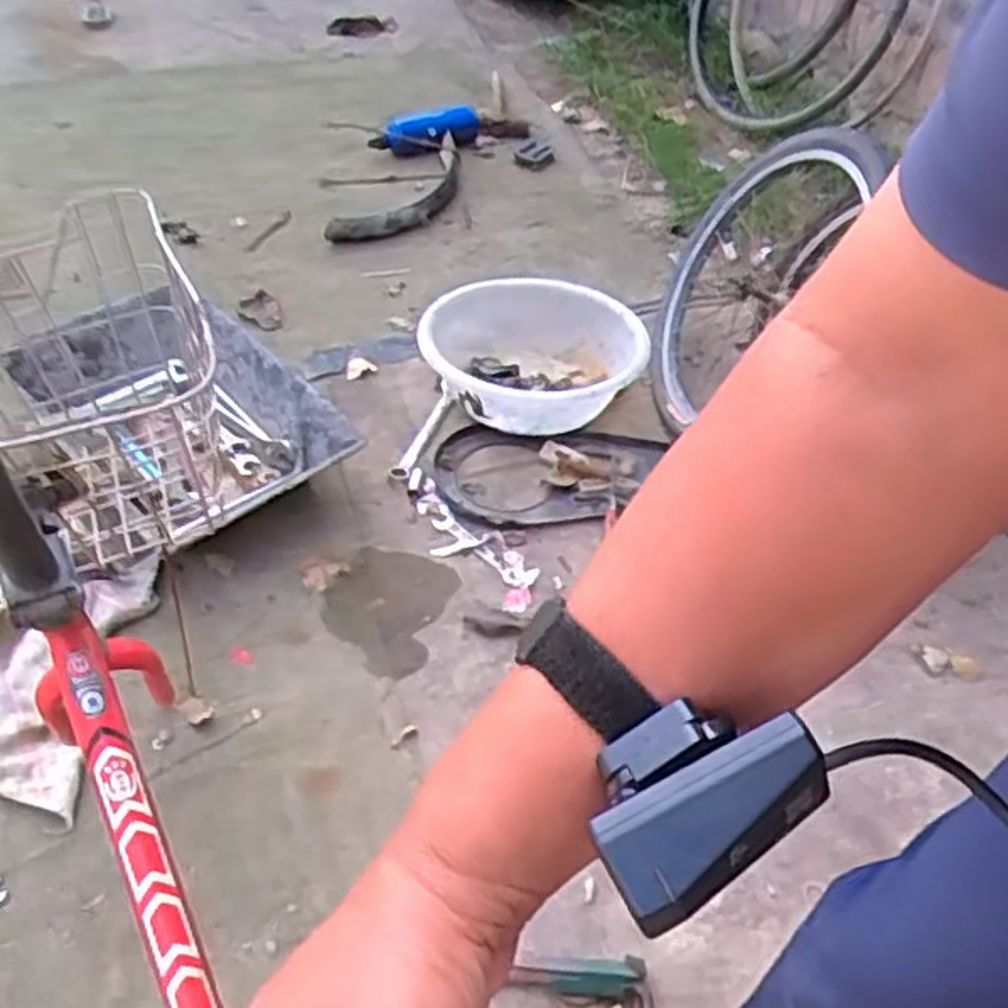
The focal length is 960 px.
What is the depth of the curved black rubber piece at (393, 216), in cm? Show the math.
Opposite edges: (328, 241), (460, 156)
True size ≈ 30.1 cm
Size in the image = √((460 - 328)² + (241 - 156)²) = 157 px
Depth = focal length · true size / size in the image = 960 · 30.1 / 157 = 184.1 cm
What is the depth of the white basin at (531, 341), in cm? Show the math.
Opposite edges: (420, 354), (650, 354)
True size ≈ 35.3 cm
Size in the image = 650 - 420 = 230 px
Depth = focal length · true size / size in the image = 960 · 35.3 / 230 = 147.3 cm
